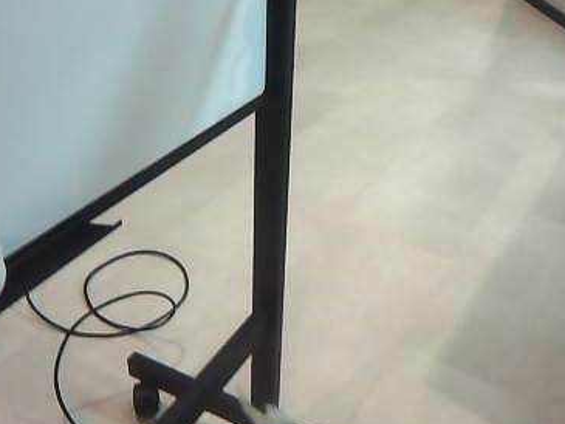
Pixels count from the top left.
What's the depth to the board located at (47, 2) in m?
roughly 0.49 m
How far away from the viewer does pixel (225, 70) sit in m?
roughly 0.71 m
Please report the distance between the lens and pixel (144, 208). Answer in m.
roughly 1.78 m
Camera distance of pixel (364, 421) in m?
roughly 1.25 m
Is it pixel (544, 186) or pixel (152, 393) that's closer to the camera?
pixel (152, 393)
